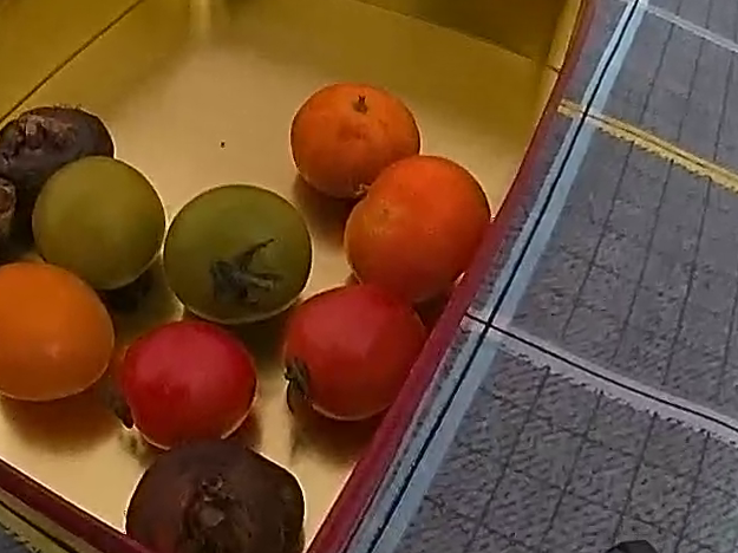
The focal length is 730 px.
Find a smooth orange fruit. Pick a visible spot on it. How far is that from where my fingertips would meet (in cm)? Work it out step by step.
Where the fingertips would meet: pixel (295, 536), depth: about 12.9 cm
Smooth orange fruit: pixel (34, 331), depth: about 16.4 cm
Forward = object depth - fingertip depth = 16.4 - 12.9 = 3.5 cm
Right of the fingertips: about -6.1 cm
Down from the fingertips: about -3.8 cm
Total distance = sqrt(forward^2 + right^2 + down^2) = sqrt(3.5^2 + (-6.1)^2 + (-3.8)^2) = 8.0 cm
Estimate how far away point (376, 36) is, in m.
0.263
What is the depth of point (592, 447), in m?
0.174
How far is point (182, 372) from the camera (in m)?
0.157
